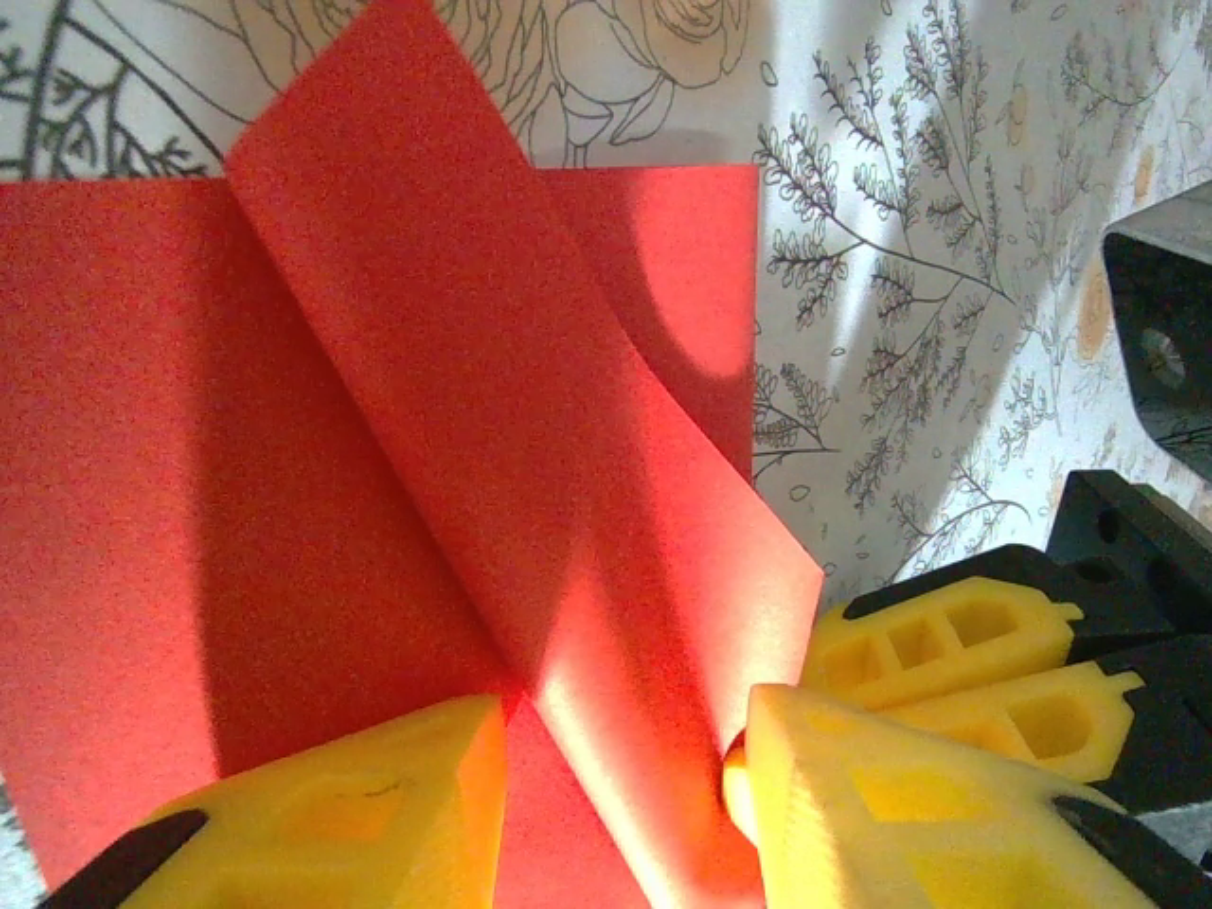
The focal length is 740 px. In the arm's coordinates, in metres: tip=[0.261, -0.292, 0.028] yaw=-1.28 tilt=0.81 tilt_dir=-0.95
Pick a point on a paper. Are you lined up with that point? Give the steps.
Paper: pixel (379, 474)
Going straight down, the gripper lands at: (598, 709)
Gap right in the picture ~ -0.025 m
Gap up in the picture ~ 0.036 m
Picture right, in the arm's axes = (cos(yaw), sin(yaw)) = (cos(-1.28), sin(-1.28)) = (0.287, -0.958)
Picture up, in the arm's axes = (-sin(yaw), cos(yaw)) = (0.958, 0.287)
Move = gap right * picture right + gap up * picture up = -0.025 * (0.287, -0.958) + 0.036 * (0.958, 0.287) = (0.027, 0.034) m
Goal = tip + move = (0.261, -0.292) + (0.027, 0.034) = (0.288, -0.258) m
Length of the move = sqrt(0.027**2 + 0.034**2) = 0.043 m
Lined up (within 0.02 m)? 0.043 >= 0.02, so no
